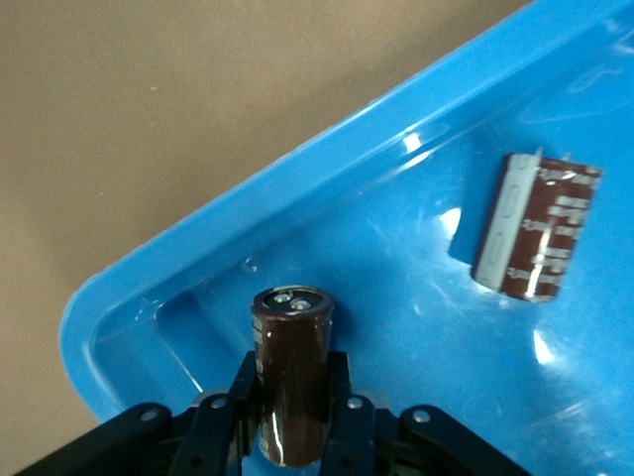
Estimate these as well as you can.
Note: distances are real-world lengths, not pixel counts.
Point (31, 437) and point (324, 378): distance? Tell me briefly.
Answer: Roughly 0.169m.
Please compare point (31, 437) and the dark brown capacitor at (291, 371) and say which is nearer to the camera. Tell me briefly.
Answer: The dark brown capacitor at (291, 371), I think.
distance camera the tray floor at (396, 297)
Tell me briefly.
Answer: Somewhere near 0.159m.
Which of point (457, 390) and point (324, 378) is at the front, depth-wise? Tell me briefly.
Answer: Going with point (324, 378).
